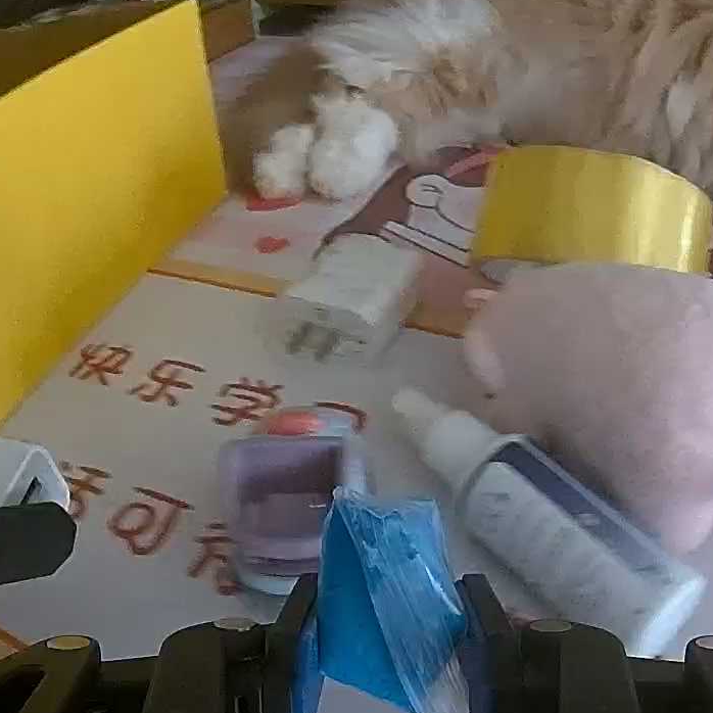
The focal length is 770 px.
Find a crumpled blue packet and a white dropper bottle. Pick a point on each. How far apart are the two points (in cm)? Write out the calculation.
Crumpled blue packet: pixel (381, 606), depth ≈ 10.8 cm
White dropper bottle: pixel (550, 519), depth ≈ 20.1 cm
Offset across the image ≈ 4.5 cm
Depth offset = 20.1 - 10.8 = 9.3 cm
Straight-line distance = sqrt(offset across the image^2 + depth offset^2) = sqrt(4.5^2 + 9.3^2) = 10.3 cm
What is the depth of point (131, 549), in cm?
23.8
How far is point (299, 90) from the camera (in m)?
0.42
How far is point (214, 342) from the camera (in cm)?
31.3
